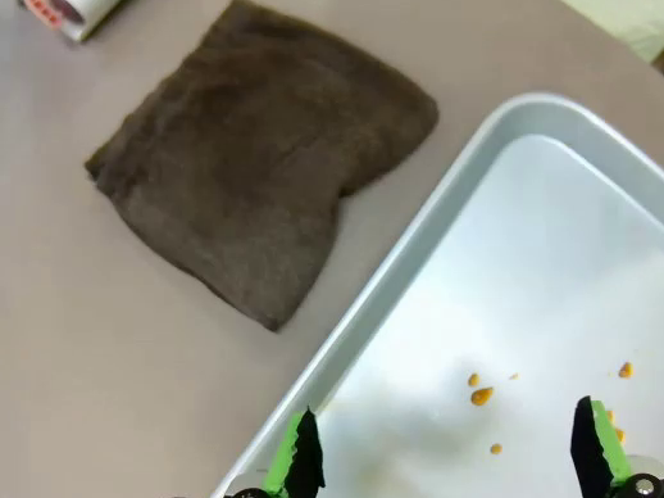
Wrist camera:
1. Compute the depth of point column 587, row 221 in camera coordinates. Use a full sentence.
Looking through the camera, point column 587, row 221 is about 249mm away.
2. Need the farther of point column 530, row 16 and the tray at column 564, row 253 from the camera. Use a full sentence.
Checking point column 530, row 16 against the tray at column 564, row 253, the farther from the camera turns out to be point column 530, row 16.
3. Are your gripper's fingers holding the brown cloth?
No, they aren't.
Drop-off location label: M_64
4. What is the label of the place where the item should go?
The item should go to the location labelled M_64.
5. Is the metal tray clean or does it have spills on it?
The tray has some orange-brown spots spilled on it.
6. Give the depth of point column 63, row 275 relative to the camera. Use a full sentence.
Point column 63, row 275 has a depth from the camera of 262mm.
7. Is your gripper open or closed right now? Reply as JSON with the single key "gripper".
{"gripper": "open"}
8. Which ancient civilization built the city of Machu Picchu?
Machu Picchu was built by the Inca civilization.
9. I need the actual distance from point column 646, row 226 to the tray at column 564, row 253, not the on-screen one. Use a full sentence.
The Euclidean distance from point column 646, row 226 to the tray at column 564, row 253 measures 65mm.
